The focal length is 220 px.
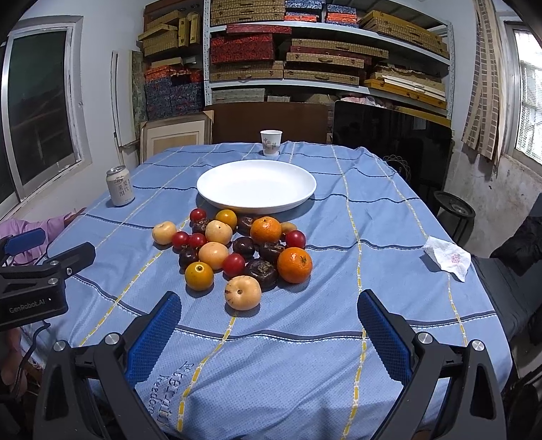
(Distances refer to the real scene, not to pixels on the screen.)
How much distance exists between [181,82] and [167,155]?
1.239 metres

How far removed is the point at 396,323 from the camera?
2.89 inches

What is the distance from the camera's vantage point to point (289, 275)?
257 mm

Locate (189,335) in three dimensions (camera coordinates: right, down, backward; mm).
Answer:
(-89, 124, -201)

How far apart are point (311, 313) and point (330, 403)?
0.107 meters

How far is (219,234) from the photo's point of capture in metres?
0.313

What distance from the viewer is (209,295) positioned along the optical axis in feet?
0.829

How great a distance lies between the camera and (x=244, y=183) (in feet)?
1.689

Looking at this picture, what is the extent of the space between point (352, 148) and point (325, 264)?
1.320 metres

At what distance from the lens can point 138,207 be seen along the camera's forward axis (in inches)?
17.54

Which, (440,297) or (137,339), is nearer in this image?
(137,339)

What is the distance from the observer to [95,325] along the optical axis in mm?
184

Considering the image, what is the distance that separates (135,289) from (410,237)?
45.7 centimetres

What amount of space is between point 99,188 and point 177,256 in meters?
1.453

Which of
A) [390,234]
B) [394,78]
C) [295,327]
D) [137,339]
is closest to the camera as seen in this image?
[137,339]

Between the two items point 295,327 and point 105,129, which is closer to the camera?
point 295,327

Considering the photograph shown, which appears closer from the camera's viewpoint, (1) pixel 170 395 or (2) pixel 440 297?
(1) pixel 170 395

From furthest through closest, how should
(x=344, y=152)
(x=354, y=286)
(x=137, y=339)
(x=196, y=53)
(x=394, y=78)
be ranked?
(x=196, y=53), (x=394, y=78), (x=344, y=152), (x=354, y=286), (x=137, y=339)

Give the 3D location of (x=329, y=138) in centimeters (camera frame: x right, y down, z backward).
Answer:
(41.6, -58.9, -146.1)

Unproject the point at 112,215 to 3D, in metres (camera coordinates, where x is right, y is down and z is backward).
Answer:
(-0.370, -0.015, -0.416)

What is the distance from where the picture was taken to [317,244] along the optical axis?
1.111ft

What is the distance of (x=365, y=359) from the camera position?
0.167 m

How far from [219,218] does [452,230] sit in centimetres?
177.5
